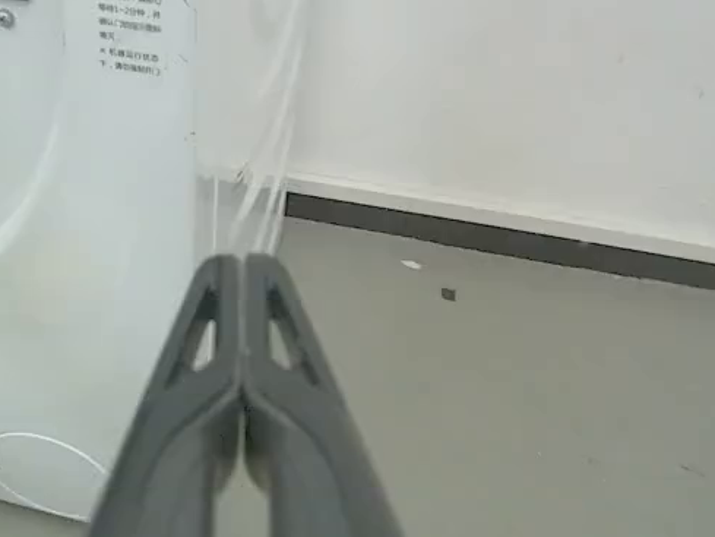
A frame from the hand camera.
the spot at 144,3 range from camera: 29.7 cm
deeper of the spot at 103,138 and the spot at 603,471: the spot at 603,471
measured distance the spot at 103,138 to the spot at 603,471: 61.8 cm
deeper object, the spot at 410,166 vs the spot at 282,19: the spot at 410,166
spatial distance the spot at 282,19 to the spot at 708,54: 48.6 cm
viewer distance to the spot at 708,54: 81.9 cm
3D distance between the spot at 410,166 and the spot at 144,3: 65.2 cm
